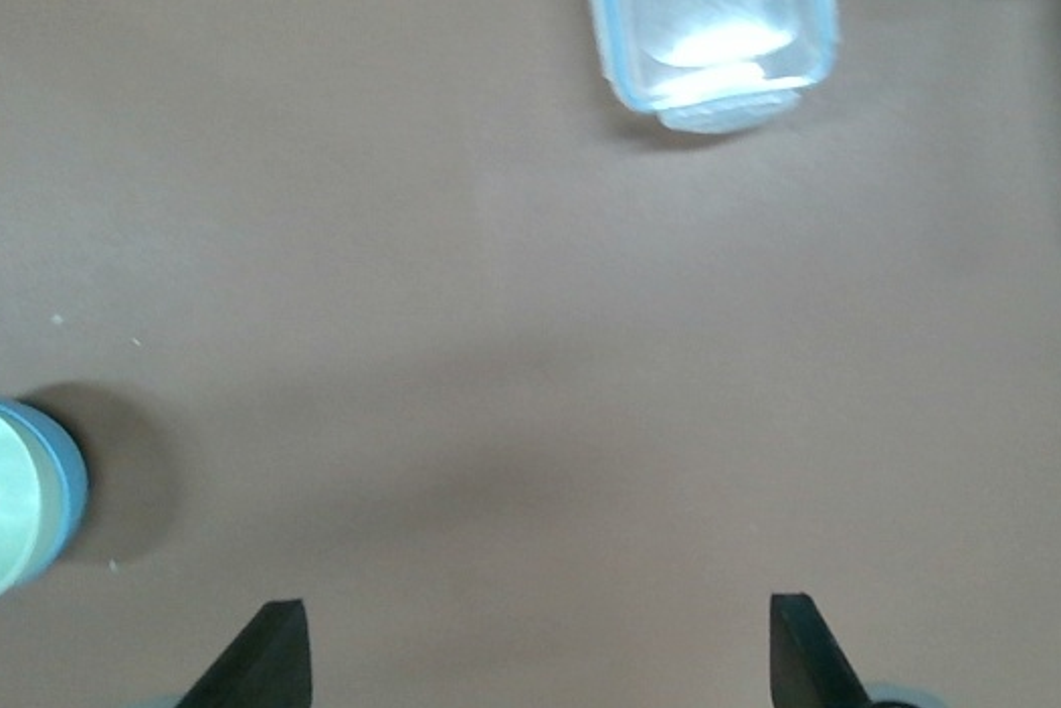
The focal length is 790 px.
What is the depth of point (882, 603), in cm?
56.4
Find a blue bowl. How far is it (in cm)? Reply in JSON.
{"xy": [69, 476], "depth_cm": 52.3}
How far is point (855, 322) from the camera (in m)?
0.544
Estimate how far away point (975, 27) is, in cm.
52.0
